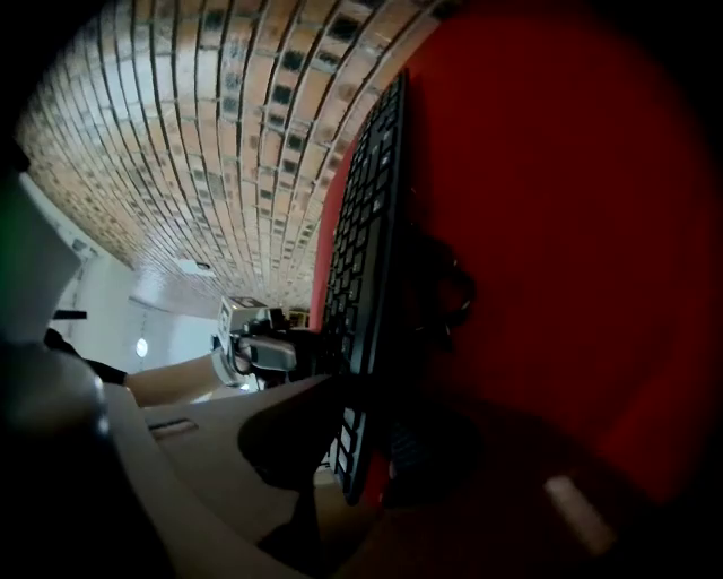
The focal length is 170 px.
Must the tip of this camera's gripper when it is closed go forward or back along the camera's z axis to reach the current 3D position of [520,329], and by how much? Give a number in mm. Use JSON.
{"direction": "back", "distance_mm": 53}

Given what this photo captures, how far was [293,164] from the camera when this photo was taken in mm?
401

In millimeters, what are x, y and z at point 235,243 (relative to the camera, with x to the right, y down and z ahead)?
(-671, -248, 769)

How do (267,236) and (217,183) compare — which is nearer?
(217,183)

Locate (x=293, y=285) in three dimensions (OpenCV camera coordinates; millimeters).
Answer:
(-607, -45, 1434)

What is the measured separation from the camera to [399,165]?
10.9 cm

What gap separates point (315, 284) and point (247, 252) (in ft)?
2.414

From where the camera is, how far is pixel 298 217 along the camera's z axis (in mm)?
625

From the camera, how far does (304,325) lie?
2.473 m

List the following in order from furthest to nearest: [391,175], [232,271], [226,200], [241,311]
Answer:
[232,271]
[226,200]
[241,311]
[391,175]

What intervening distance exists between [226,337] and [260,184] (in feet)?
1.629

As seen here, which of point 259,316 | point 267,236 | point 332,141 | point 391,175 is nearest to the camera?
point 391,175

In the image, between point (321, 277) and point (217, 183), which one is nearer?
point (321, 277)

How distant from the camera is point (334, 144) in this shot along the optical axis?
35.3 cm

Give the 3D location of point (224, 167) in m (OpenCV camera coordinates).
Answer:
(-0.415, -0.368, 0.365)

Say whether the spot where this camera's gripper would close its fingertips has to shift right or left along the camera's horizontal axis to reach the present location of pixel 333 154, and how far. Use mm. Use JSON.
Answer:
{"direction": "left", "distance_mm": 69}

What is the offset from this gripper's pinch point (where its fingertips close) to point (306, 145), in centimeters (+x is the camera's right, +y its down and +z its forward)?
(-13.6, -42.4, 24.3)

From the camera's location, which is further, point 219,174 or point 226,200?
point 226,200

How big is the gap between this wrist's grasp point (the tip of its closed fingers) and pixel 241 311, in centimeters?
19.7

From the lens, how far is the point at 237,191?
0.462 metres

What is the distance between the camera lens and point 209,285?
1425mm

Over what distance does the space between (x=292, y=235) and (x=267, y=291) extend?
110.1 centimetres

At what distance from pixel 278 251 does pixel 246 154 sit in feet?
1.881

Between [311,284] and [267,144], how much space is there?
3.769 feet

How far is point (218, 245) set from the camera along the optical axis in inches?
30.30

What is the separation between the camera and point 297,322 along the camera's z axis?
2.446m

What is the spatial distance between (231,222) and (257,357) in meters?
0.723
